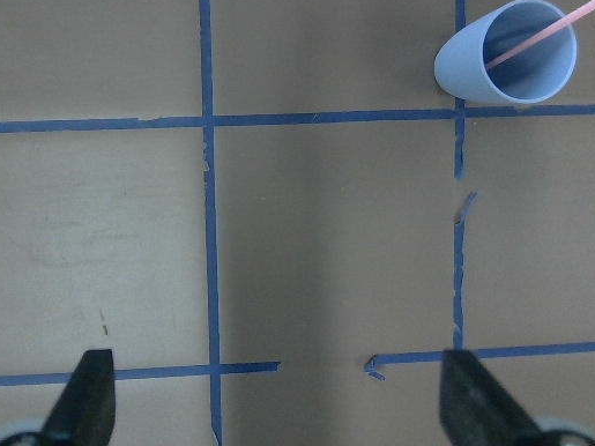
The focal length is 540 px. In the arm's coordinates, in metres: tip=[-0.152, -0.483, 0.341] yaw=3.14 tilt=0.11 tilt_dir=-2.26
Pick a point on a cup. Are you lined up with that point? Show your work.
Cup: pixel (527, 79)
Going straight down, the gripper lands at: (223, 220)
Offset right in the picture ≈ 0.258 m
Offset up in the picture ≈ 0.120 m
Picture right, in the arm's axes = (cos(yaw), sin(yaw)) = (cos(3.14), sin(3.14)) = (-1.000, 0.002)
Picture up, in the arm's axes = (-sin(yaw), cos(yaw)) = (-0.002, -1.000)
Move = offset right · picture right + offset up · picture up = 0.258 · (-1.000, 0.002) + 0.120 · (-0.002, -1.000) = (-0.258, -0.119) m
New position = tip + move = (-0.152, -0.483) + (-0.258, -0.119) = (-0.410, -0.602) m
Length of the move = √((-0.258)² + (-0.119)²) = 0.284 m
Lined up (within 0.02 m)? 0.284 ≥ 0.02, so no
